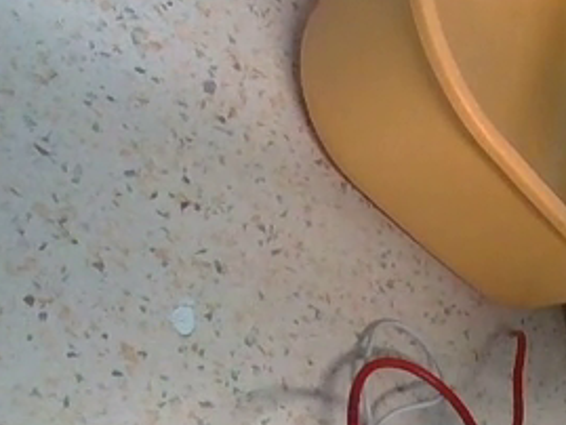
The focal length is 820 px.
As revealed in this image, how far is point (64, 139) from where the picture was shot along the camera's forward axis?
214mm

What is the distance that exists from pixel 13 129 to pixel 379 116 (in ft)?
0.317

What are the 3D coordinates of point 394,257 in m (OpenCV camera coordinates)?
(0.038, 0.015, 0.279)

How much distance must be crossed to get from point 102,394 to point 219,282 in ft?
0.155

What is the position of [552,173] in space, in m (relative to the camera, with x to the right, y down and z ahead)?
(0.119, -0.018, 0.355)

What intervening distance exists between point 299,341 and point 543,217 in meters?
0.081

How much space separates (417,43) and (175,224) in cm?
8.0

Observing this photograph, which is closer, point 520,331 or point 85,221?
point 85,221

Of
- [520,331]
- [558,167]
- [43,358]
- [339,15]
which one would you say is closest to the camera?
[43,358]

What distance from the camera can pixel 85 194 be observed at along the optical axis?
0.697 feet

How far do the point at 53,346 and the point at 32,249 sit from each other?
23 millimetres

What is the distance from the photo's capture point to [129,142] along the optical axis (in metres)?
0.226

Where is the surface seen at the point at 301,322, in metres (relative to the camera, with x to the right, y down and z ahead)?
(0.006, 0.033, 0.244)

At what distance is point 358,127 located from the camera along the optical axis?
0.817ft

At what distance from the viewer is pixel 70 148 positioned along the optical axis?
0.214 m

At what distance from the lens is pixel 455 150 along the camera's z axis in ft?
0.754

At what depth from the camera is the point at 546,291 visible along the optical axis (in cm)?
27.6

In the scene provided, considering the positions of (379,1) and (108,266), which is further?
(379,1)

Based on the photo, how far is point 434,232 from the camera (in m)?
0.269

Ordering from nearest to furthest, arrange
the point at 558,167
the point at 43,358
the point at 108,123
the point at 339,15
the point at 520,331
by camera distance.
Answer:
the point at 43,358 < the point at 108,123 < the point at 339,15 < the point at 520,331 < the point at 558,167

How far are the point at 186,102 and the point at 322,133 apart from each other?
0.044 metres

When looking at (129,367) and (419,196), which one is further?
(419,196)

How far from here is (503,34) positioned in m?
0.367
